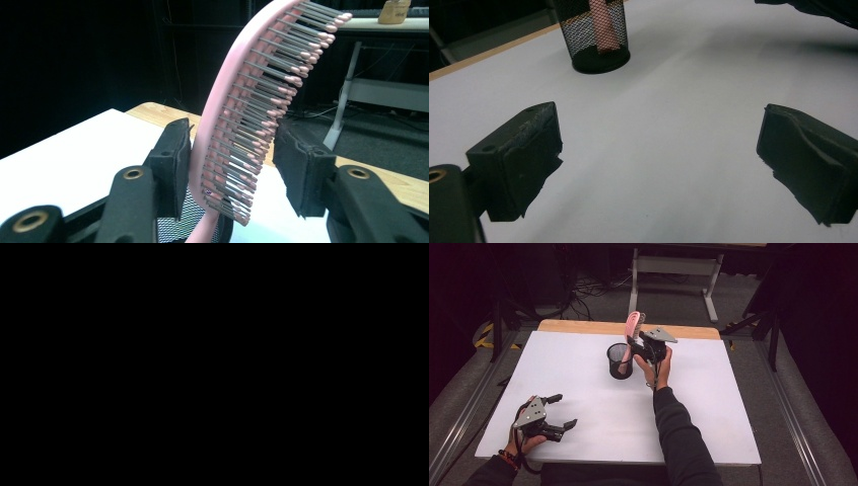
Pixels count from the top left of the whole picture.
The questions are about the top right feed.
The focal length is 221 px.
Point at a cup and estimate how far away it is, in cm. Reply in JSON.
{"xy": [581, 34], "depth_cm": 26.2}
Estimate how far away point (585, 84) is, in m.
0.27
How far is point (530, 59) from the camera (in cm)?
34.7
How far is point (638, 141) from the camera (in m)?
0.19
